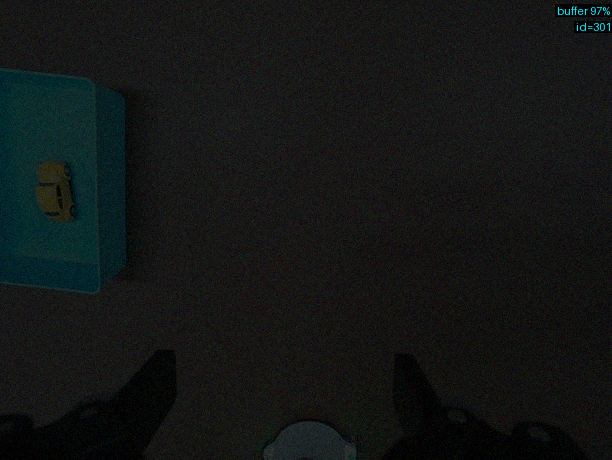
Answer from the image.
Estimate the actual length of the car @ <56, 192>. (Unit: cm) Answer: 10.1
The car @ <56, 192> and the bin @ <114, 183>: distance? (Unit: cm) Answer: 10.7
